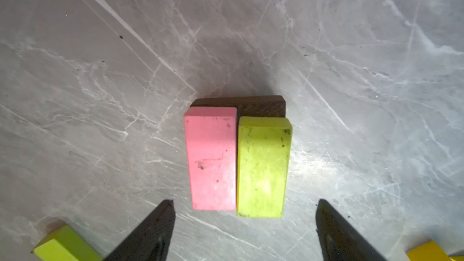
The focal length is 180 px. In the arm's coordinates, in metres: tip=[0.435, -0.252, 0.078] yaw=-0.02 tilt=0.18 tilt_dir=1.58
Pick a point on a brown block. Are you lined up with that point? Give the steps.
Brown block: pixel (261, 106)
Where the gripper would land: (243, 185)
Error right in the image ≈ 0.011 m
Error up in the image ≈ 0.044 m
Image right, in the arm's axes = (cos(yaw), sin(yaw)) = (cos(-0.02), sin(-0.02)) = (1.000, -0.020)
Image up, in the arm's axes = (-sin(yaw), cos(yaw)) = (0.020, 1.000)
Move = error right × image right + error up × image up = 0.011 × (1.000, -0.020) + 0.044 × (0.020, 1.000) = (0.012, 0.044) m
Target = tip + move = (0.435, -0.252) + (0.012, 0.044) = (0.447, -0.208) m
Length of the move = √(0.012² + 0.044²) = 0.046 m
Lined up (within 0.02 m)? 0.046 ≥ 0.02, so no
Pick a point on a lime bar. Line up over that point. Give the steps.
Lime bar: pixel (264, 134)
Where the gripper would land: (243, 185)
Error right in the image ≈ 0.012 m
Error up in the image ≈ 0.033 m
Image right, in the arm's axes = (cos(yaw), sin(yaw)) = (cos(-0.02), sin(-0.02)) = (1.000, -0.020)
Image up, in the arm's axes = (-sin(yaw), cos(yaw)) = (0.020, 1.000)
Move = error right × image right + error up × image up = 0.012 × (1.000, -0.020) + 0.033 × (0.020, 1.000) = (0.013, 0.033) m
Target = tip + move = (0.435, -0.252) + (0.013, 0.033) = (0.448, -0.219) m
Length of the move = √(0.013² + 0.033²) = 0.035 m
Lined up already (within 0.02 m)? 0.035 ≥ 0.02, so no
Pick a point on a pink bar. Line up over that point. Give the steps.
Pink bar: pixel (211, 122)
Where the gripper would land: (243, 185)
Error right in the image ≈ -0.018 m
Error up in the image ≈ 0.039 m
Image right, in the arm's axes = (cos(yaw), sin(yaw)) = (cos(-0.02), sin(-0.02)) = (1.000, -0.020)
Image up, in the arm's axes = (-sin(yaw), cos(yaw)) = (0.020, 1.000)
Move = error right × image right + error up × image up = -0.018 × (1.000, -0.020) + 0.039 × (0.020, 1.000) = (-0.017, 0.039) m
Target = tip + move = (0.435, -0.252) + (-0.017, 0.039) = (0.418, -0.213) m
Length of the move = √((-0.017)² + 0.039²) = 0.043 m
Lined up already (within 0.02 m)? 0.043 ≥ 0.02, so no
